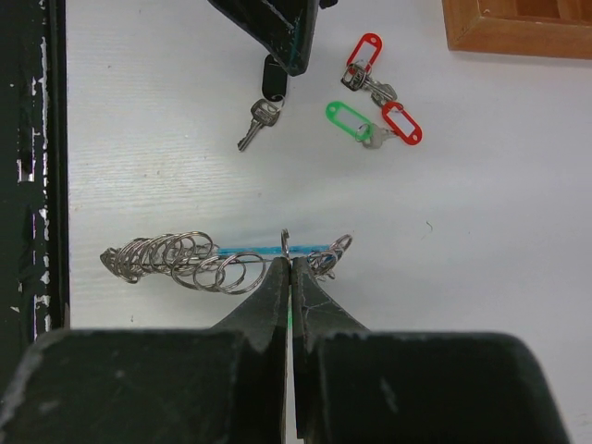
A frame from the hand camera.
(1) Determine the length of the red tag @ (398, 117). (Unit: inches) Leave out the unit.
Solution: 1.9
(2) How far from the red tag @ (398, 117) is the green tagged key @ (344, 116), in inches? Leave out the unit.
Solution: 2.1
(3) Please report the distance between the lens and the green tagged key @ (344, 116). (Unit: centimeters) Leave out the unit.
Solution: 33.3
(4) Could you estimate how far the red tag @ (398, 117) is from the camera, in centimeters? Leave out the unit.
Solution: 34.0
